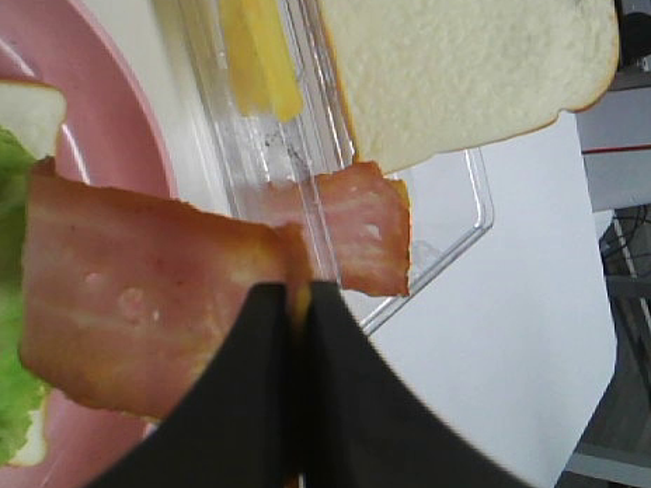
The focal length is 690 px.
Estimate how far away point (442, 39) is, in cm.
32.0
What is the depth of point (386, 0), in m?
0.318
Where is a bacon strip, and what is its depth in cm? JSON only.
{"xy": [138, 279], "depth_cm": 14.9}
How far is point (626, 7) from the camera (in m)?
3.394
